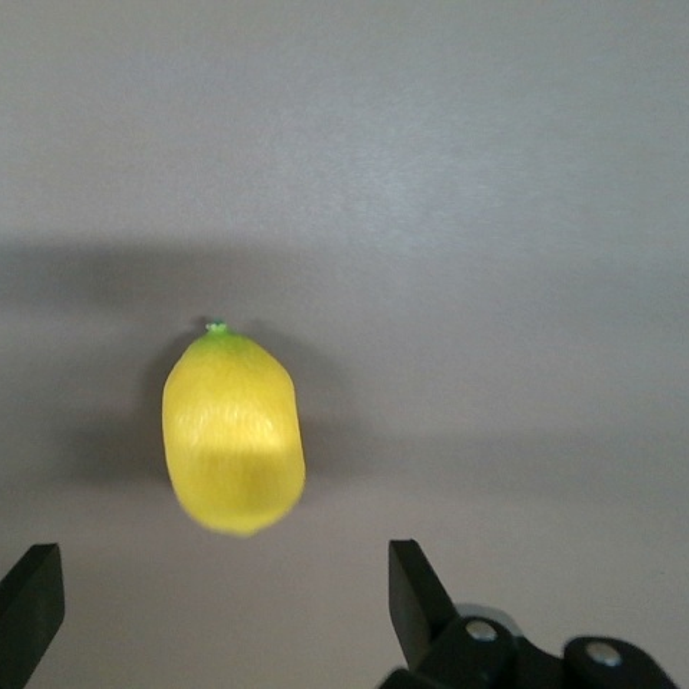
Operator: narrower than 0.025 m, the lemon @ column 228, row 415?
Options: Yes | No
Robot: No
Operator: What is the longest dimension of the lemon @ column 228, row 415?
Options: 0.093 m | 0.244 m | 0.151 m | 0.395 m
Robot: 0.093 m
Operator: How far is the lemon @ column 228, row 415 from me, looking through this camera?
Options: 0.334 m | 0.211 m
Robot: 0.211 m
